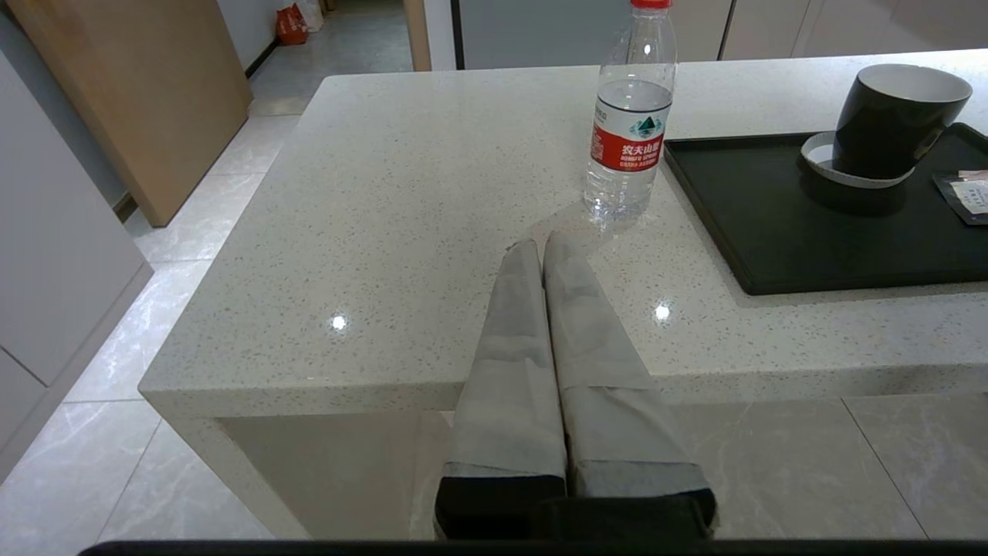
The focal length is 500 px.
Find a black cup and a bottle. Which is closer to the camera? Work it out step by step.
Black cup: at (907, 99), depth ≈ 43.2 cm
Bottle: at (636, 82), depth ≈ 39.2 cm
Depths: 39.2 < 43.2
Closer: bottle
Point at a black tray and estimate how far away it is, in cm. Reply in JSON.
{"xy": [811, 234], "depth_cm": 45.4}
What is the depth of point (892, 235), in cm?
44.6
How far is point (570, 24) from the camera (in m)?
1.715
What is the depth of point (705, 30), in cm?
180.5
